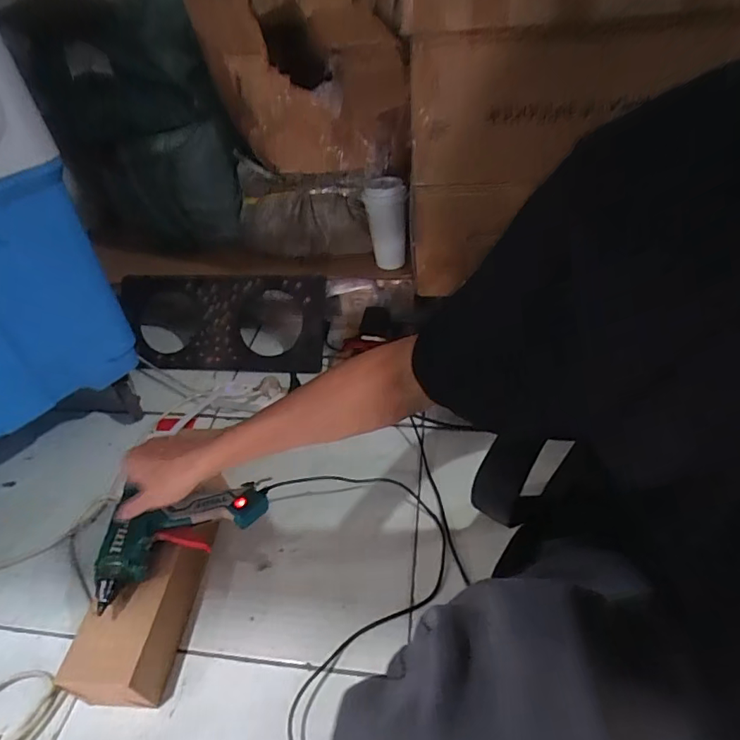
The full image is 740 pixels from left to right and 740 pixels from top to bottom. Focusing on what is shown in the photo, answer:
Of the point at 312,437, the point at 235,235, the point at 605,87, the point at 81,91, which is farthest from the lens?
the point at 235,235

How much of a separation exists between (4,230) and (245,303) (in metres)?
0.46

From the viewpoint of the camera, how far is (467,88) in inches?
29.38

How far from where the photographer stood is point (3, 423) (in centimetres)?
74.3

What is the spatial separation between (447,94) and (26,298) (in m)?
0.69

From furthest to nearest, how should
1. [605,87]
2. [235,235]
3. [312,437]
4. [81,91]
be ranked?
[235,235]
[81,91]
[605,87]
[312,437]

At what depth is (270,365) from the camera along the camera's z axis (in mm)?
1007

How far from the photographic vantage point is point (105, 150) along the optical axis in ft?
3.38

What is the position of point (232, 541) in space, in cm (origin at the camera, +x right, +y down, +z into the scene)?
(-20.8, 25.9, 73.1)

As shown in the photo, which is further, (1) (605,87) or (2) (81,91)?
(2) (81,91)

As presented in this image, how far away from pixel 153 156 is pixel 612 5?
0.89m

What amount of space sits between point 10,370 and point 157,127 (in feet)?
2.01

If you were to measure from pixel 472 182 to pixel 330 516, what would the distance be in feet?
1.94

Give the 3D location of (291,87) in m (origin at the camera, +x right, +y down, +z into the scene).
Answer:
(-0.158, -0.569, 0.975)

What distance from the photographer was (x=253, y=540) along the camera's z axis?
0.73 m

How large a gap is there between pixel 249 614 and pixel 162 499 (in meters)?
0.25

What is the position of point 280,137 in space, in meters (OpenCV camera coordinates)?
(-0.190, -0.496, 1.033)

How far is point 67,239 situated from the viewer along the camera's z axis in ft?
2.31

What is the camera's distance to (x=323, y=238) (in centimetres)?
101.7

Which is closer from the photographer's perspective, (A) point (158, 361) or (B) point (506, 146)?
(B) point (506, 146)

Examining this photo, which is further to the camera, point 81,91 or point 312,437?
point 81,91

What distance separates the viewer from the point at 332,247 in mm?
1042

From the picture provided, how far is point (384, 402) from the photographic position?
1.460ft
